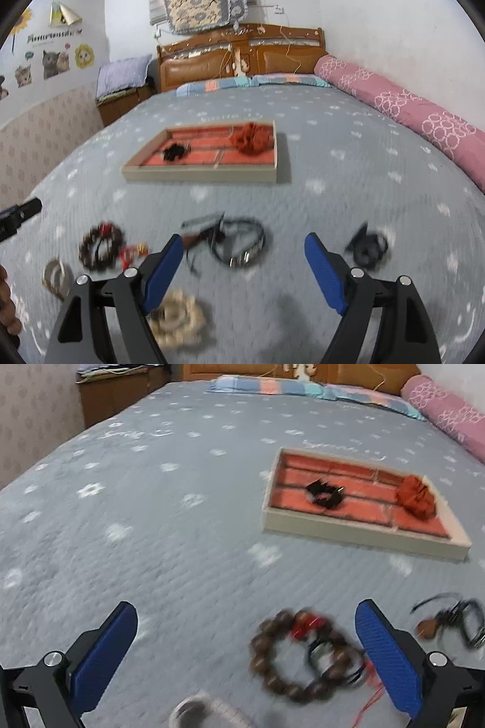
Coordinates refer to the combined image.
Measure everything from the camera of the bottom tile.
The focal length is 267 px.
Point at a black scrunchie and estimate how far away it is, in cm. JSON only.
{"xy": [324, 494], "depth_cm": 42.3}
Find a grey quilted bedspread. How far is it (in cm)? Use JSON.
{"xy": [116, 514], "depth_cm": 37.4}
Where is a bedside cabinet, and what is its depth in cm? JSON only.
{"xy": [116, 389], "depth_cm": 147.2}
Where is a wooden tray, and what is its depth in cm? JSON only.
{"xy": [363, 537], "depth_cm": 33.1}
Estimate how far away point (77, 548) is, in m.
0.31
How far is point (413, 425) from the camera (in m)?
1.09
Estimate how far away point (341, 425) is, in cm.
87.2
